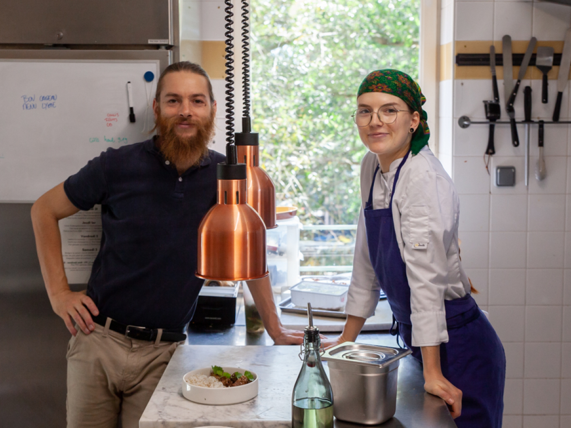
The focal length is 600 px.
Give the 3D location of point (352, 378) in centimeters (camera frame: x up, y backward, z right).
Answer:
(-34, -126, 14)

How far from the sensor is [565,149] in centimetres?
268

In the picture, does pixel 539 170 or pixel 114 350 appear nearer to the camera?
pixel 114 350

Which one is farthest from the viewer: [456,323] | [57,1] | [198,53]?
[198,53]

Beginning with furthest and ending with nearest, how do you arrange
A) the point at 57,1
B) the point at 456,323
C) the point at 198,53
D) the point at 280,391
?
the point at 198,53
the point at 57,1
the point at 456,323
the point at 280,391

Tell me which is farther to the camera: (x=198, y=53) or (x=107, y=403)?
(x=198, y=53)

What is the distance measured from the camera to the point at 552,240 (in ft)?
8.97

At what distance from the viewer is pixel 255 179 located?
4.05 ft

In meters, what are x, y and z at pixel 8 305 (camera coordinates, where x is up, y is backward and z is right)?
(-0.32, -2.14, -0.97)

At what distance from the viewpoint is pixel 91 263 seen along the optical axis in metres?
2.11

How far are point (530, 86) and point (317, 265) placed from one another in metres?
1.32

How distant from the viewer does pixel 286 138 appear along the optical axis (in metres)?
3.03

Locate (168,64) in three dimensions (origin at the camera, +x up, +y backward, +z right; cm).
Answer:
(50, -204, -39)

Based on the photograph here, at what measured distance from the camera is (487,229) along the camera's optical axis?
108 inches

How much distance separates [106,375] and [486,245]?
173 cm

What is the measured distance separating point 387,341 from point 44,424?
1.25 meters

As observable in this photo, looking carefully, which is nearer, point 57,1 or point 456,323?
point 456,323

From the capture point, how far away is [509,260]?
275 cm

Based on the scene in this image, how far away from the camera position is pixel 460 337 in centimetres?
172

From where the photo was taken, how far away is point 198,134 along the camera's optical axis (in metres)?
1.88

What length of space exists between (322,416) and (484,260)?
1.78 metres

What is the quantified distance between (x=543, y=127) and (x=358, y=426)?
1885 mm

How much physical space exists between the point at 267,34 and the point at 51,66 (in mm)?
1203
